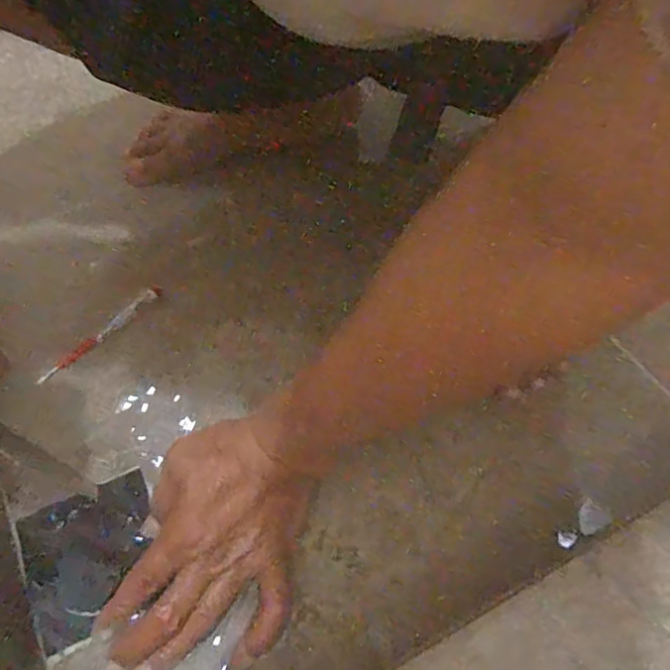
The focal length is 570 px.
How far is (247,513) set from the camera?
0.38 m

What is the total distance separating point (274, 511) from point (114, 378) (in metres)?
0.19

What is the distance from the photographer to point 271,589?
1.238 ft

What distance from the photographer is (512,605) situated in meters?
0.32

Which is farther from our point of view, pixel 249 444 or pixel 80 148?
pixel 80 148

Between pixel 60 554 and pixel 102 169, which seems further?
pixel 102 169

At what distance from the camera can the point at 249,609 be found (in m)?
0.37

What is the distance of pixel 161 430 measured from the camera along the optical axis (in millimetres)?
446

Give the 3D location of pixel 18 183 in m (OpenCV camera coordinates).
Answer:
(-0.348, -0.165, 0.589)

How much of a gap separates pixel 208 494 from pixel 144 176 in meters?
0.37

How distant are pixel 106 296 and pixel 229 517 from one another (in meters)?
0.26

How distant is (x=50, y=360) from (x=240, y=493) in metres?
0.22

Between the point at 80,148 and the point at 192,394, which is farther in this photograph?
the point at 80,148

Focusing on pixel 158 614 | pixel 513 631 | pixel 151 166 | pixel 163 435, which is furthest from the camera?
pixel 151 166

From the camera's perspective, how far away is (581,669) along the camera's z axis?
1.018 ft

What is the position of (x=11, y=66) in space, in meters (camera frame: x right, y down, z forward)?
(-0.427, -0.352, 0.708)

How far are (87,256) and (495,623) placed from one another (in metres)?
0.46

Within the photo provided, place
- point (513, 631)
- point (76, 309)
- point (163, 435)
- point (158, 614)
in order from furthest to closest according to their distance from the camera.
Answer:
point (76, 309), point (163, 435), point (158, 614), point (513, 631)

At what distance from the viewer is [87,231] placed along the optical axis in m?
0.55

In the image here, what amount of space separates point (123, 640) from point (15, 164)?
1.711ft

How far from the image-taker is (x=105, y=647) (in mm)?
364

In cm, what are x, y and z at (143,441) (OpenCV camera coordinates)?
(-15.5, 8.6, 44.1)

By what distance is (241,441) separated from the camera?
389mm
